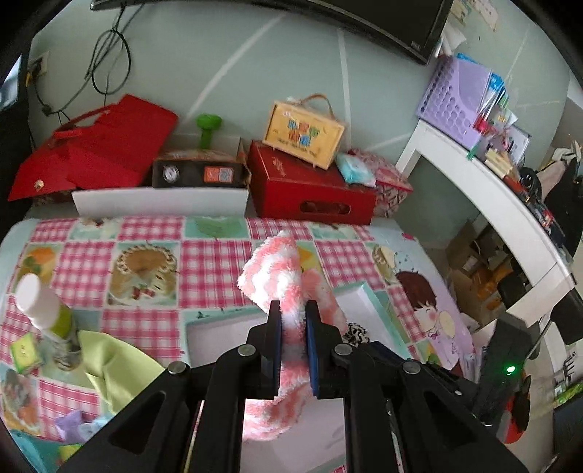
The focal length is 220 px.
Question: How far does the spot at pixel (432, 183) lie from the point of view of this shot, in metres?
Answer: 0.938 meters.

Question: between the spot at pixel (473, 181) and the spot at pixel (378, 210) which is further from camera
Answer: The spot at pixel (378, 210).

Question: Tell me how far it is between the spot at pixel (157, 285) and the spot at pixel (145, 349). (Unit: metres)
Answer: 0.098 meters.

Question: Estimate how far from the lens the spot at pixel (157, 285) is. (Unit: metres)
Answer: 0.282 meters.

Question: Kindly provide the distance between the spot at pixel (313, 277) and the spot at pixel (378, 210). (Unit: metres)
Answer: 0.679 meters.

Question: Is the distance from the camera to the spot at pixel (360, 181) smaller than the distance from the camera to the spot at pixel (145, 349)?
Answer: Nope.

Question: Give me the depth of the spot at pixel (313, 277). (Unit: metres)
Answer: 0.133 meters.

Question: Between the spot at pixel (360, 181) and the spot at pixel (473, 181), what's the distance, in metres?
Answer: 0.355 meters.

